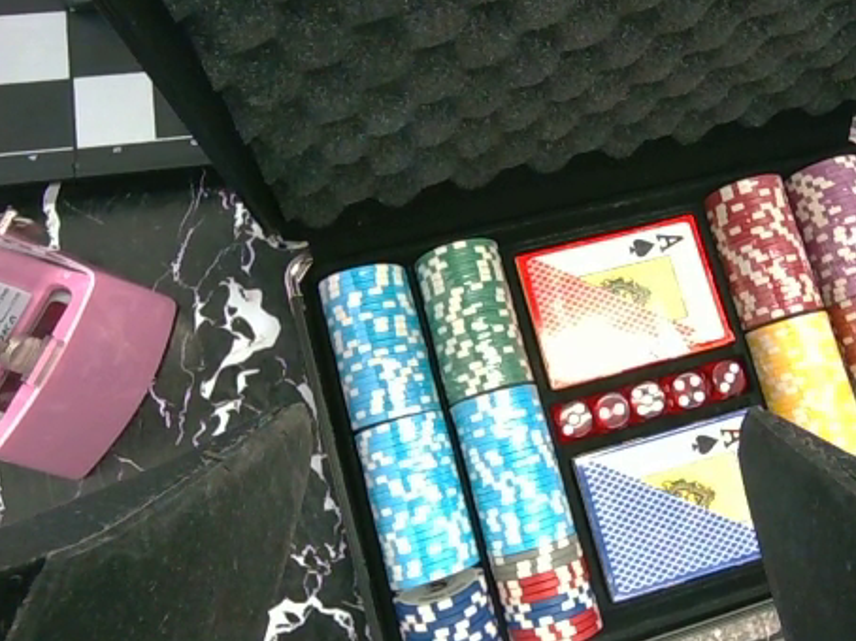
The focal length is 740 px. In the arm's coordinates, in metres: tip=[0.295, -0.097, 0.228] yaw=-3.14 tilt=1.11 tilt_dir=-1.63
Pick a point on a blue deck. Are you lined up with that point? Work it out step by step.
Blue deck: pixel (670, 504)
Where the gripper would land if it went straight down: (476, 472)
Offset right in the picture ~ 0.088 m
Offset up in the picture ~ -0.012 m
Picture right, in the arm's axes = (cos(yaw), sin(yaw)) = (cos(-3.14), sin(-3.14)) = (-1.000, -0.002)
Picture up, in the arm's axes = (-sin(yaw), cos(yaw)) = (0.002, -1.000)
Move = offset right * picture right + offset up * picture up = 0.088 * (-1.000, -0.002) + (-0.012) * (0.002, -1.000) = (-0.088, 0.012) m
Goal = tip + move = (0.295, -0.097) + (-0.088, 0.012) = (0.207, -0.085) m
Distance to move = sqrt((-0.088)**2 + 0.012**2) = 0.089 m
Lined up (within 0.02 m)? 0.089 >= 0.02, so no
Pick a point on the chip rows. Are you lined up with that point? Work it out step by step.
Chip rows: pixel (417, 447)
Where the gripper would land if it went straight down: (476, 472)
Offset right in the picture ~ -0.025 m
Offset up in the picture ~ 0.010 m
Picture right, in the arm's axes = (cos(yaw), sin(yaw)) = (cos(-3.14), sin(-3.14)) = (-1.000, -0.002)
Picture up, in the arm's axes = (-sin(yaw), cos(yaw)) = (0.002, -1.000)
Move = offset right * picture right + offset up * picture up = -0.025 * (-1.000, -0.002) + 0.010 * (0.002, -1.000) = (0.025, -0.010) m
Goal = tip + move = (0.295, -0.097) + (0.025, -0.010) = (0.320, -0.107) m
Distance to move = sqrt(0.025**2 + (-0.010)**2) = 0.027 m
Lined up (within 0.02 m)? 0.027 >= 0.02, so no
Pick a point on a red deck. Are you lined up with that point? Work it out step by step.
Red deck: pixel (623, 300)
Where the gripper would land if it went straight down: (476, 472)
Offset right in the picture ~ 0.068 m
Offset up in the picture ~ 0.082 m
Picture right, in the arm's axes = (cos(yaw), sin(yaw)) = (cos(-3.14), sin(-3.14)) = (-1.000, -0.002)
Picture up, in the arm's axes = (-sin(yaw), cos(yaw)) = (0.002, -1.000)
Move = offset right * picture right + offset up * picture up = 0.068 * (-1.000, -0.002) + 0.082 * (0.002, -1.000) = (-0.068, -0.082) m
Goal = tip + move = (0.295, -0.097) + (-0.068, -0.082) = (0.227, -0.179) m
Distance to move = sqrt((-0.068)**2 + (-0.082)**2) = 0.107 m
Lined up (within 0.02 m)? 0.107 >= 0.02, so no
